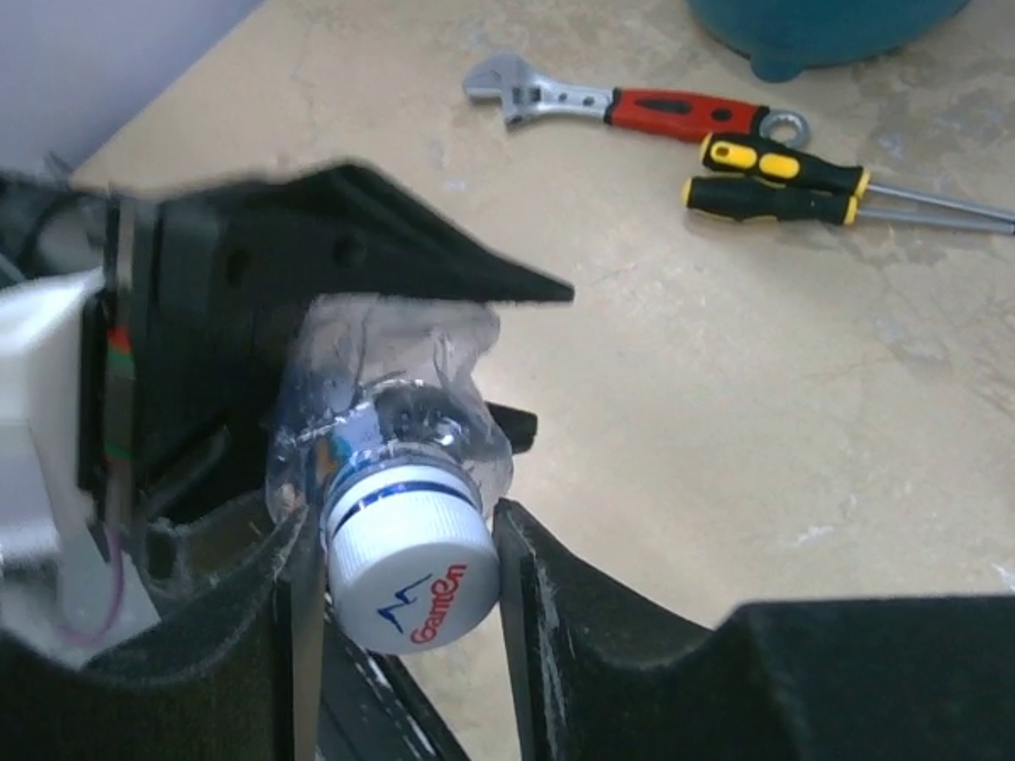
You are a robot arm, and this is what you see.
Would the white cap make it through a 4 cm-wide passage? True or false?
true

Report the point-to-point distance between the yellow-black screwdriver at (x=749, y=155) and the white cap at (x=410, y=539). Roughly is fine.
roughly 45 cm

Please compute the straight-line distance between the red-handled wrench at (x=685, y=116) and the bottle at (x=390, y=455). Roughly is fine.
roughly 48 cm

